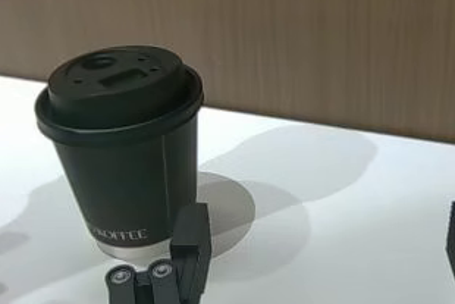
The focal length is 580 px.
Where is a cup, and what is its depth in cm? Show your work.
Position in the image: (116, 107)
Edges: (68, 176), (197, 114)
Span in the image = √((197 - 68)² + (176 - 114)²) = 143 px
Actual span ≈ 7.6 cm
Distance = focal length · actual span / span in the image = 580 · 7.6 / 143 = 30.8 cm
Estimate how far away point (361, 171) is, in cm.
40.9
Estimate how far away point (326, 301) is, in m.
0.305
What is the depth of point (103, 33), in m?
0.498
